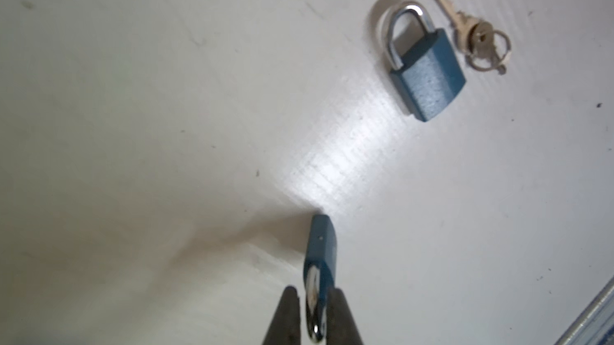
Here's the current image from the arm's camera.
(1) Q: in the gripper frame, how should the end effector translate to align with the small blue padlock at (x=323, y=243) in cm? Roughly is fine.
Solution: 0 cm to the right and 1 cm up
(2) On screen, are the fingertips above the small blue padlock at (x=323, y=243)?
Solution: no
